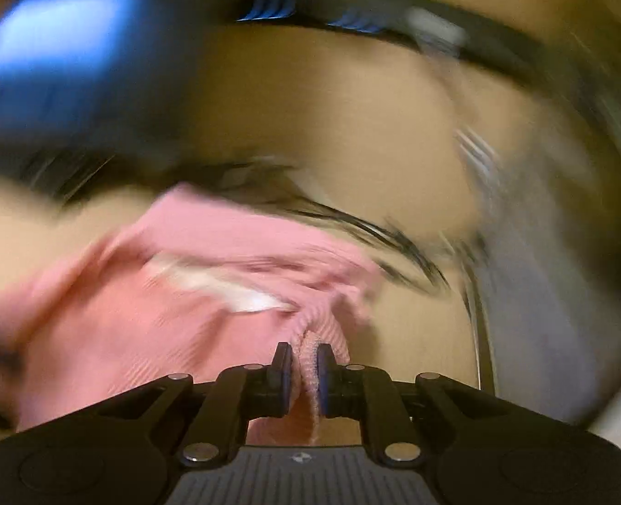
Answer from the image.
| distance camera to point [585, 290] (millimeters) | 170 |
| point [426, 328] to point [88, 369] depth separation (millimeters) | 155 |
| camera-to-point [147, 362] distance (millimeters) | 218 |
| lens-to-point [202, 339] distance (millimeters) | 250 |
